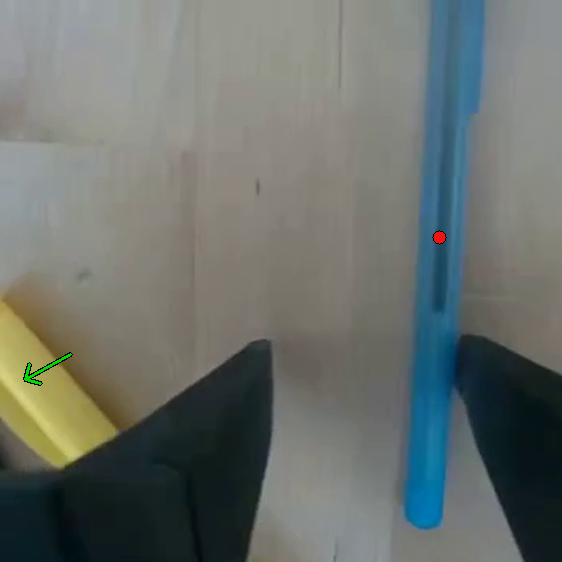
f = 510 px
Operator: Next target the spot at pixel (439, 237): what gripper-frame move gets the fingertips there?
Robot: right by 0.5 inches, up by 1.2 inches, back by 0.3 inches
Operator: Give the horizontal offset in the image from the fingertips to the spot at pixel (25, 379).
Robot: left by 2.7 inches
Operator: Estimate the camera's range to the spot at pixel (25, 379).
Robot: 3.9 inches
